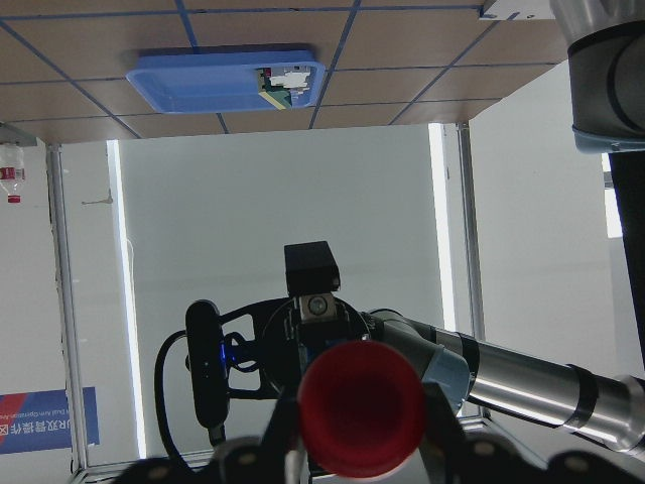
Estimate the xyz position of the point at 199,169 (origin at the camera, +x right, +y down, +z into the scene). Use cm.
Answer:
(-64.1, -36.8, 239.6)

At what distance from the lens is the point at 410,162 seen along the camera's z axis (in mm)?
2509

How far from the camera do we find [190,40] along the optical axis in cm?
72.4

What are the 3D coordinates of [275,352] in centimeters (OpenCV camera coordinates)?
(-3.2, 7.3, 30.9)

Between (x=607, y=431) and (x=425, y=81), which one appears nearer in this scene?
(x=607, y=431)

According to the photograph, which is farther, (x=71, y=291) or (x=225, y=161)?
(x=225, y=161)

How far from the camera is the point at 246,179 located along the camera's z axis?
2421 millimetres

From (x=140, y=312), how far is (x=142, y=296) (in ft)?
0.26

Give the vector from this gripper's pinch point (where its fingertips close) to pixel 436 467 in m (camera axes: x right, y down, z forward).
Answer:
(0.020, 0.006, -0.028)

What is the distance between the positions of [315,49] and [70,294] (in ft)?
3.09

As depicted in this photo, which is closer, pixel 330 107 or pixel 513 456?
pixel 513 456

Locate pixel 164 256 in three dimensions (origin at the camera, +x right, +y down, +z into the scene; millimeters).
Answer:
(-815, 74, 2393)

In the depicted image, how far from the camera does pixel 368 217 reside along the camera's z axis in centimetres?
249.7

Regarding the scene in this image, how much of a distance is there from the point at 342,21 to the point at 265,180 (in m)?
1.76

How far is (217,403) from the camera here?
0.33 meters

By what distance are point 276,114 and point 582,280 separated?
87.65 inches

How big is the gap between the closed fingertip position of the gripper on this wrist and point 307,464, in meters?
0.12

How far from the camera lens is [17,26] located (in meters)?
0.63

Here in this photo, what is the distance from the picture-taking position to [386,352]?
0.479 feet

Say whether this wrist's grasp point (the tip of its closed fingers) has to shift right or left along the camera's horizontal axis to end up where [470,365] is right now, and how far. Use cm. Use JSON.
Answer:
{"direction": "right", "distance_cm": 16.3}

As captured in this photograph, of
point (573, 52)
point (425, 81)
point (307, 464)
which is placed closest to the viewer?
point (307, 464)

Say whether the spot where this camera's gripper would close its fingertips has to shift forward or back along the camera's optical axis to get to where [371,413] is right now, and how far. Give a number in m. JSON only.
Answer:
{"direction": "back", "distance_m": 0.019}

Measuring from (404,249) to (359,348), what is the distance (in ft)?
7.92

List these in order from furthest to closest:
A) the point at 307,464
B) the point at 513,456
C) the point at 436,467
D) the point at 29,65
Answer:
the point at 29,65, the point at 307,464, the point at 436,467, the point at 513,456

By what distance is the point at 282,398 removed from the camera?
0.15 meters

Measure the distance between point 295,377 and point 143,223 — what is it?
2266 millimetres

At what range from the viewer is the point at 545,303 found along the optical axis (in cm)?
263.8
